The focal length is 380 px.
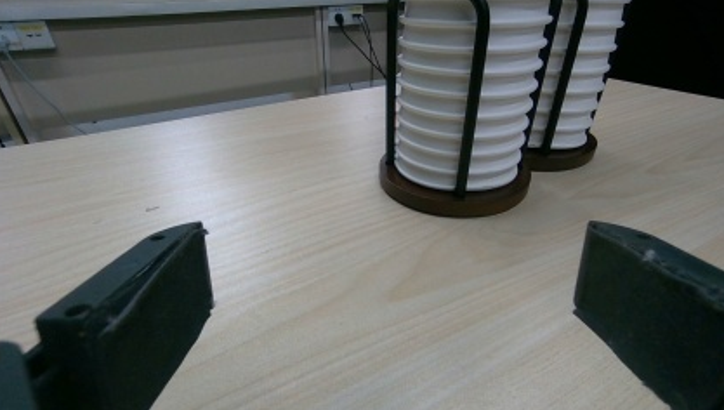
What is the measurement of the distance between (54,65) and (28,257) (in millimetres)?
1432

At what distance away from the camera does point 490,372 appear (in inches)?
5.57

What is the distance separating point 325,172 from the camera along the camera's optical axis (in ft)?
0.958

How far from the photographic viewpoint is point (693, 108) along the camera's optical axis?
41.9 cm

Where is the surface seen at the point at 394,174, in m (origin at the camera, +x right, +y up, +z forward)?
(0.023, 0.021, 0.260)

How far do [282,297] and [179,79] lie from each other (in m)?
1.515

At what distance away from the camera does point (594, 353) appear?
148 mm

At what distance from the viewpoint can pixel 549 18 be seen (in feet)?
0.658

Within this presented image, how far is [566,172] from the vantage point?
28.6 cm

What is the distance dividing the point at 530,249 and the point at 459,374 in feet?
0.309

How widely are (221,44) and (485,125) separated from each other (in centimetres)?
149.8

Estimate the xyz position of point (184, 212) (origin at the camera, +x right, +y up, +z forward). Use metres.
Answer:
(-0.113, -0.005, 0.240)

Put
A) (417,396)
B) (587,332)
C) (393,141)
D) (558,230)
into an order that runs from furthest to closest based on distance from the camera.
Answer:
(393,141), (558,230), (587,332), (417,396)

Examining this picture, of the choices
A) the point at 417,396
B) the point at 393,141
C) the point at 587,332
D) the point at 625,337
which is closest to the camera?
the point at 625,337

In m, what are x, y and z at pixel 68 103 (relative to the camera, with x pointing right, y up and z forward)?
(-1.031, 0.357, 1.306)

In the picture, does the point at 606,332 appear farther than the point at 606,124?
No

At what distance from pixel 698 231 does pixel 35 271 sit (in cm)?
36.5

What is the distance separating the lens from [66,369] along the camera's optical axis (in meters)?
0.054

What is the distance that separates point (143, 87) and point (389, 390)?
5.178 ft

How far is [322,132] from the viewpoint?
37.0 cm

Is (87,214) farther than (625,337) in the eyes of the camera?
Yes

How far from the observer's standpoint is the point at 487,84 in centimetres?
20.1
